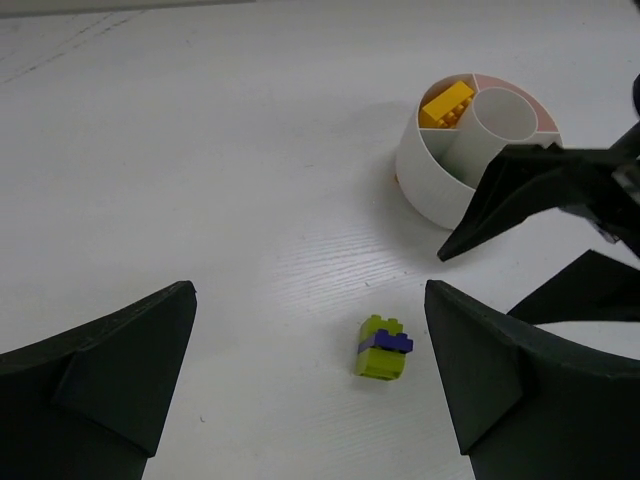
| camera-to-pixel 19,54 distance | 45 cm |
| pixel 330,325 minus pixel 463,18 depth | -21 cm |
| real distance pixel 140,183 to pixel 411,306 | 30 cm |
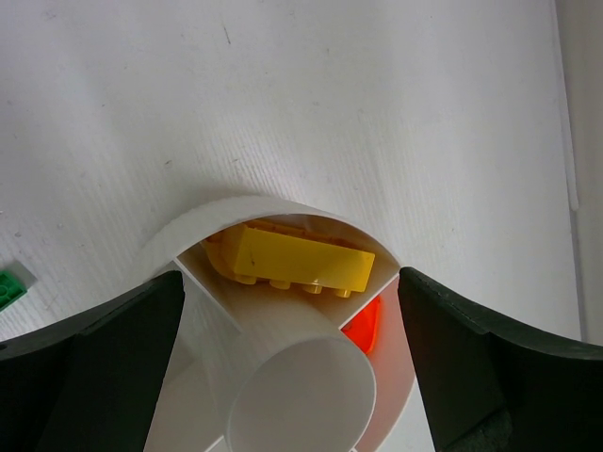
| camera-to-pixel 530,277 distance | 36 cm |
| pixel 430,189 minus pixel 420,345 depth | 17 cm |
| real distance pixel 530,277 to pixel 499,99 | 18 cm |
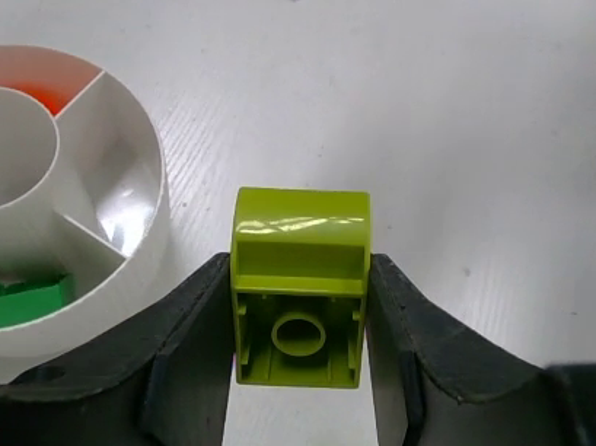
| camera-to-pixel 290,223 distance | 13 cm |
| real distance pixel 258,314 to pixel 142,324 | 5 cm |
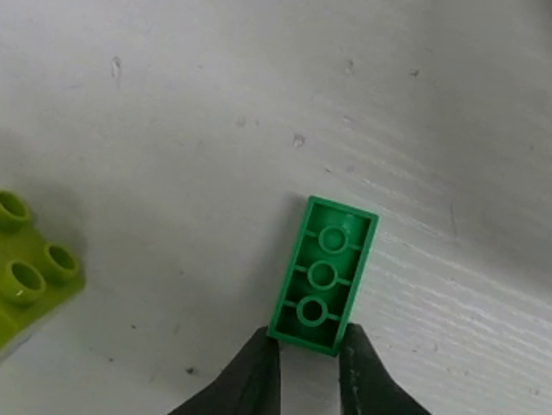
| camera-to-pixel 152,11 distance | 14 cm |
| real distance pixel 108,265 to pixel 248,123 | 5 cm |
